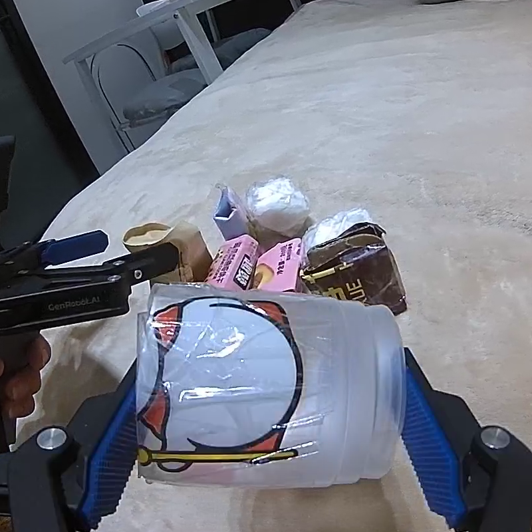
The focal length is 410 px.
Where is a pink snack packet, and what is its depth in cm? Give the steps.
Position in the image: (235, 261)
Opposite edges: (216, 255), (255, 268)
Size in the image = √((255 - 216)² + (268 - 255)²) = 41 px
Physical size ≈ 3.2 cm
Distance = focal length · physical size / size in the image = 410 · 3.2 / 41 = 32.0 cm
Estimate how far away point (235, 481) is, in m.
0.094
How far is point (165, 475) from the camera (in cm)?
9.3
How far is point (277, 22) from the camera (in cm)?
177.3
